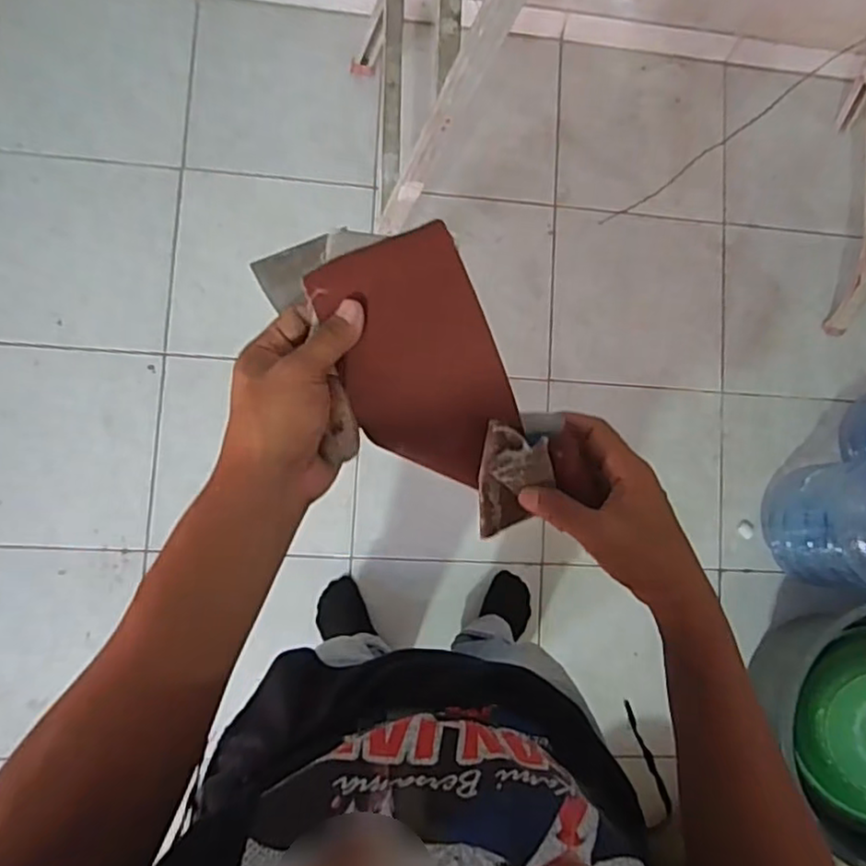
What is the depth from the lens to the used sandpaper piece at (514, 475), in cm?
45.3
